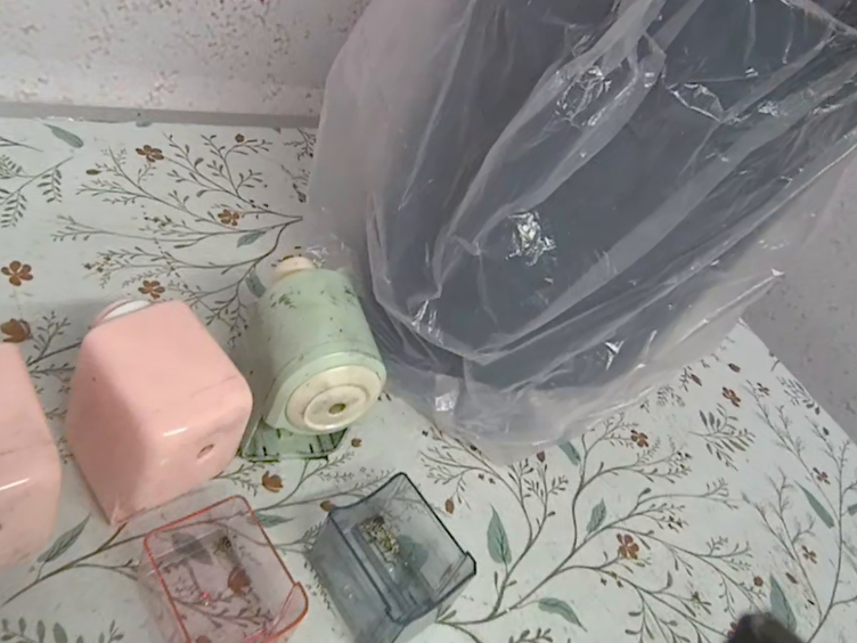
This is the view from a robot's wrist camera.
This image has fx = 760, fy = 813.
[INFO] true width of the grey tray at <392, 564>: 6.8 centimeters.
[INFO] sensor-to-grey tray at <392, 564> distance: 37.0 centimeters.
[INFO] measured depth of the pink tray at <221, 589>: 34.1 centimeters.
